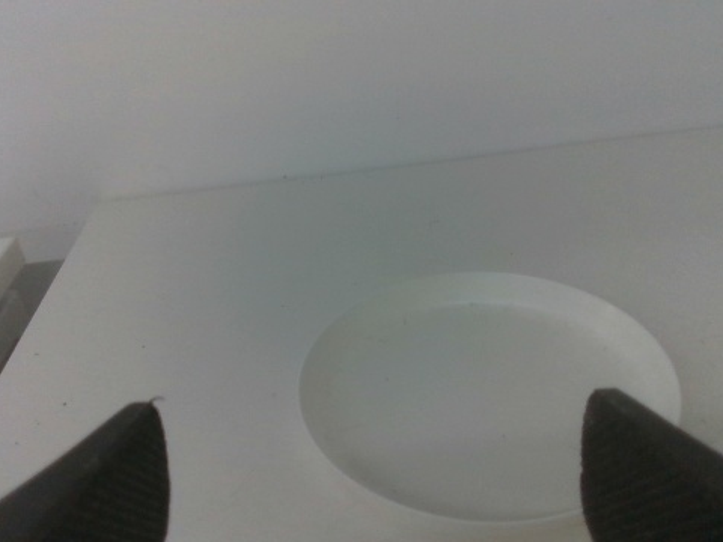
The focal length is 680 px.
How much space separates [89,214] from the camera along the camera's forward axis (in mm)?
622

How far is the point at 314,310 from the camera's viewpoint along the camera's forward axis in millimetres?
432

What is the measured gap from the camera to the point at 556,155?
0.601 m

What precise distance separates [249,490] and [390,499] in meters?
0.066

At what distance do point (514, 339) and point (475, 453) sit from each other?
8.8cm

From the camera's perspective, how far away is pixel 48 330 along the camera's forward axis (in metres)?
0.442

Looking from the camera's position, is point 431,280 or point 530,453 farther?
point 431,280

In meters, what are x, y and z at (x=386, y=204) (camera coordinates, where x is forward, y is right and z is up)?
(0.553, 0.020, 0.054)

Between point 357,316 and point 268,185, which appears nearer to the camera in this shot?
point 357,316

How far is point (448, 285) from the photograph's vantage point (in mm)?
415

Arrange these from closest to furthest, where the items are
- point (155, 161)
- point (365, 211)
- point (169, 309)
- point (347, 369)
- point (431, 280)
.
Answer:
1. point (347, 369)
2. point (431, 280)
3. point (169, 309)
4. point (365, 211)
5. point (155, 161)

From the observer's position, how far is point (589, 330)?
37.5 centimetres

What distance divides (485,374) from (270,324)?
14.0cm

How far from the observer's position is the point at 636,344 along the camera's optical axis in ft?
1.136

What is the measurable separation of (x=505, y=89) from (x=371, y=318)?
0.291 meters

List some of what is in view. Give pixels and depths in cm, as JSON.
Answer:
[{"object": "white bowl", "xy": [488, 395], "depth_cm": 34.6}]

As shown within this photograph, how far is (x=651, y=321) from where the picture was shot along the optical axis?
0.387 metres

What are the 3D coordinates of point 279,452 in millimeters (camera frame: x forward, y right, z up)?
(329, -40, -88)
